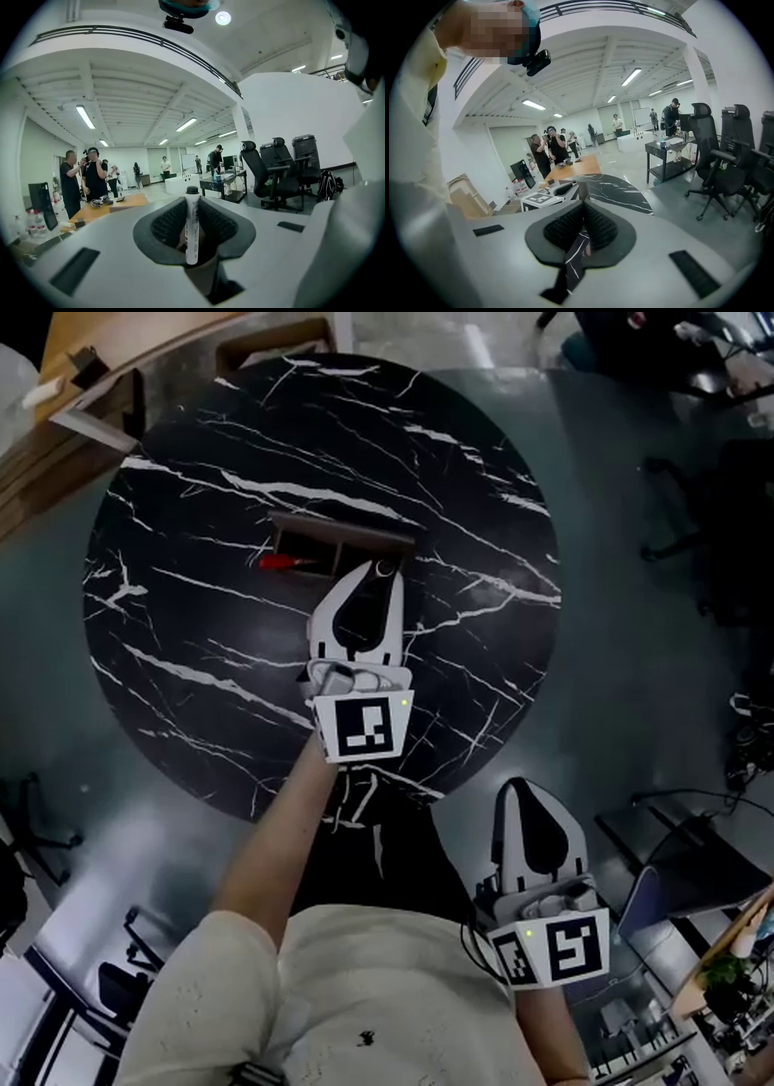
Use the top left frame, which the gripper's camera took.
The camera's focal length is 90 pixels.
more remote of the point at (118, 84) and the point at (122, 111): the point at (122, 111)
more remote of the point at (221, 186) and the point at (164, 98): the point at (164, 98)
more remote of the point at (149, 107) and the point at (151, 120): the point at (151, 120)
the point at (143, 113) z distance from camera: 2.35m
